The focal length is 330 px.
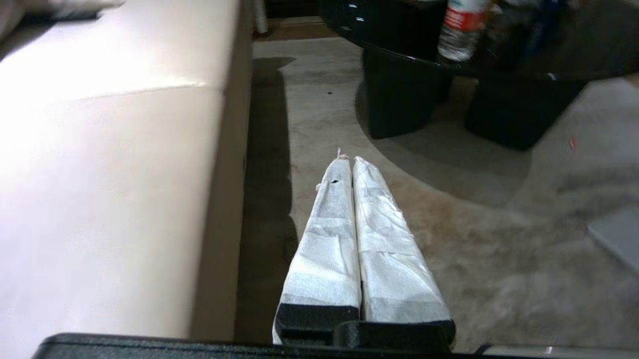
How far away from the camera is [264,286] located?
0.80 meters

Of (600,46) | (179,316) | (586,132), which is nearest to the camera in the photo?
(179,316)

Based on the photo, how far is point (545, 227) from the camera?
892 millimetres

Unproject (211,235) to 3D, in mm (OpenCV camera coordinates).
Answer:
(-145, 68, 433)

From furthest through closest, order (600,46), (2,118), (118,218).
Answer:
(600,46) → (2,118) → (118,218)

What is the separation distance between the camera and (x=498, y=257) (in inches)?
32.84

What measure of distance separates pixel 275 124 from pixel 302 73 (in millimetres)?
411

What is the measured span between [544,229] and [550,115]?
359 millimetres

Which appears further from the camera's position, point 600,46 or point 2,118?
point 600,46

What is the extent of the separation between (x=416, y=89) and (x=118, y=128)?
2.801 feet

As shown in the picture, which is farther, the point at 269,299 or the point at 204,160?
the point at 269,299

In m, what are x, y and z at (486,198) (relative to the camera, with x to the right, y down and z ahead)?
(0.504, 0.042, 0.966)

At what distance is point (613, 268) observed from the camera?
2.642 ft

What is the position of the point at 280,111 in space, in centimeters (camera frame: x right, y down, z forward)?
(-15.7, -29.5, 130.1)

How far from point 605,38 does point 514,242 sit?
52.6 centimetres

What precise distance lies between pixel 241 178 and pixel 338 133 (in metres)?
0.53

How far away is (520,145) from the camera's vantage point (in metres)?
1.09

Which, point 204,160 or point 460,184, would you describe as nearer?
point 204,160

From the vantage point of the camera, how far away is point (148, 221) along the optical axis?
389 millimetres

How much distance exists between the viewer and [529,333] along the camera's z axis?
0.71 metres

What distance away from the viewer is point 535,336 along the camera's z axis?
0.70 metres

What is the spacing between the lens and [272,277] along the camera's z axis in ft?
2.66

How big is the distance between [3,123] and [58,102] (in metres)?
0.08
